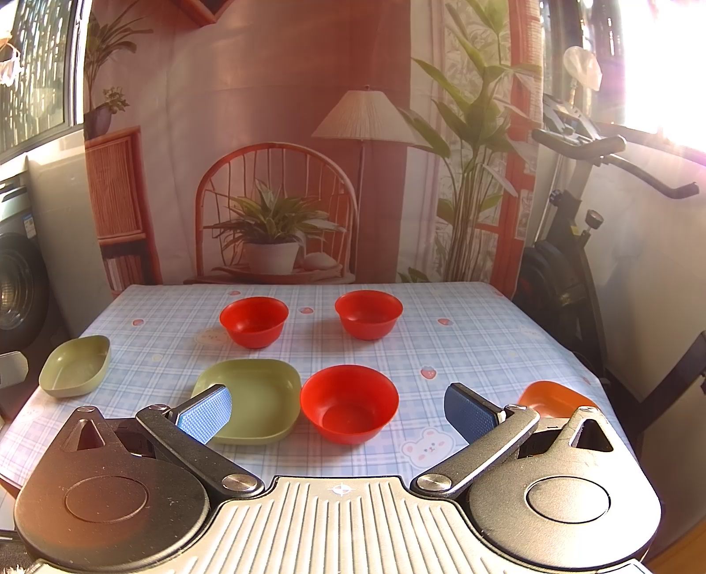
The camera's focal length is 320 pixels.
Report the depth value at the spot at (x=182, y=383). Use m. 0.461 m
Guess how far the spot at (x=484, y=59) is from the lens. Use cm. 58.8 cm
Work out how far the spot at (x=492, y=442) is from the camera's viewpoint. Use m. 0.070 m
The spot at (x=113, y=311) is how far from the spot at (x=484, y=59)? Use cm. 107.5 cm
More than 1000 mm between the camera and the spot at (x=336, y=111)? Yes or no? no
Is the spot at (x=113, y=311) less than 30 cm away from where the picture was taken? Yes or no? no
